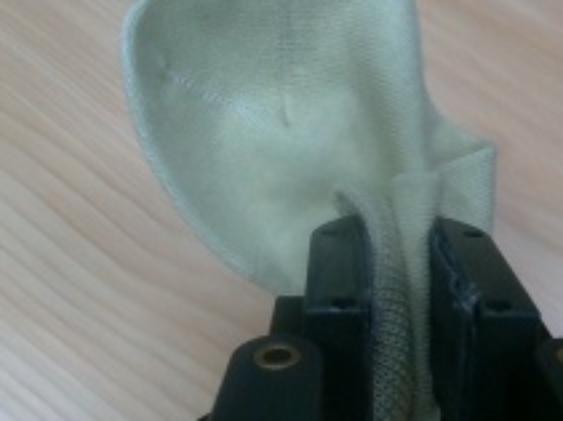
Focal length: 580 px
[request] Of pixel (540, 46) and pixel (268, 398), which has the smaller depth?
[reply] pixel (268, 398)
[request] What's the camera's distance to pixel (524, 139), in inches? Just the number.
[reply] 8.2
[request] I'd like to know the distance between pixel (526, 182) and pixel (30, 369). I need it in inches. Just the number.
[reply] 6.9
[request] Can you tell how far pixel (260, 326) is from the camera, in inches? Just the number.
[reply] 7.3
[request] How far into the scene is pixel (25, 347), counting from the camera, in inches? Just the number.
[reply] 7.4
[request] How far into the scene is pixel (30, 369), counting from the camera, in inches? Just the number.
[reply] 7.3
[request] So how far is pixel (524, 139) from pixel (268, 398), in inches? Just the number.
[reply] 7.0
